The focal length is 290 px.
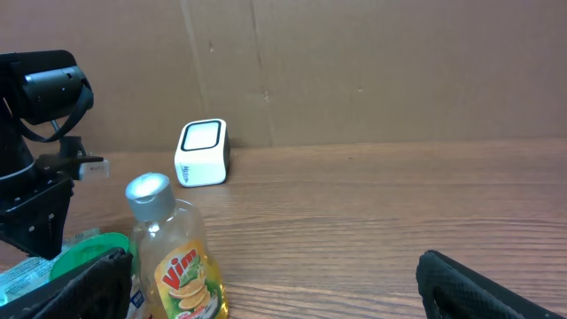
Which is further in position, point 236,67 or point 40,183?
point 236,67

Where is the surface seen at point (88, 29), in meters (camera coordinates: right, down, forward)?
(-0.420, -0.280, 0.620)

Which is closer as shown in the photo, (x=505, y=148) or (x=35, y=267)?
(x=35, y=267)

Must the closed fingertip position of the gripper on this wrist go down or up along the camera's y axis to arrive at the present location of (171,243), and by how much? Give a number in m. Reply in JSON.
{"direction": "down", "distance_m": 0.030}

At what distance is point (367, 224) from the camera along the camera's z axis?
38.1 centimetres

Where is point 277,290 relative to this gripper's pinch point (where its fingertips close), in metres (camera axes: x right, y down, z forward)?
(-0.003, 0.106, 0.211)

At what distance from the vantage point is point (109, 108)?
700 millimetres

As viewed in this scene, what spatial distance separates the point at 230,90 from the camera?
617 mm

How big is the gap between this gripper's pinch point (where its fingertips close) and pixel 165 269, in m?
0.161

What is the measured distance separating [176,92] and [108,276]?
0.620 metres

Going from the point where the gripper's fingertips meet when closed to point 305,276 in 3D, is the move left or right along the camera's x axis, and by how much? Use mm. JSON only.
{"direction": "right", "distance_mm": 27}

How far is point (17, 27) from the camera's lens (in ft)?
2.140

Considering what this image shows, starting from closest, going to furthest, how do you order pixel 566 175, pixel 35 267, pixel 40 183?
pixel 40 183 < pixel 35 267 < pixel 566 175

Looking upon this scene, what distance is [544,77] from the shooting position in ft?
1.619

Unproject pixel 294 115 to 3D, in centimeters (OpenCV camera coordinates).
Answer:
(2.9, -9.1, 61.3)

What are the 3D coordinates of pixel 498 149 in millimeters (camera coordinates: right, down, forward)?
(397, -16, 519)

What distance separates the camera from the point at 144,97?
666 millimetres

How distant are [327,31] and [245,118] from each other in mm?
245

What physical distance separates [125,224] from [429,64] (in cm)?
58.7

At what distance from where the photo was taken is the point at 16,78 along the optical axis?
264mm

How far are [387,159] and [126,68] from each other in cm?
59.5

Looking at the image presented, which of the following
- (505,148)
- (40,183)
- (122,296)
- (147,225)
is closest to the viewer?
(122,296)

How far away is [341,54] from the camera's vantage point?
1.774 ft

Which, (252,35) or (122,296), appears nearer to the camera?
(122,296)

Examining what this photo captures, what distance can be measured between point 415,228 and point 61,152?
450 millimetres

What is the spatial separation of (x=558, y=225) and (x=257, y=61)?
20.64 inches

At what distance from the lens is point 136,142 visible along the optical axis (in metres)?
0.727
